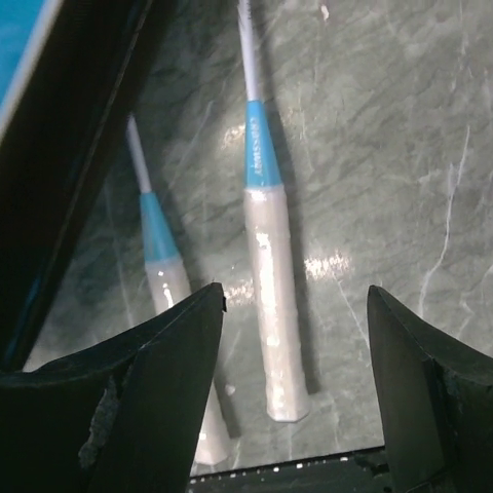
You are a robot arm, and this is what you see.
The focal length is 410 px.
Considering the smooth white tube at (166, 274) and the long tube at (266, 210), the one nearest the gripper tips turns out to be the long tube.
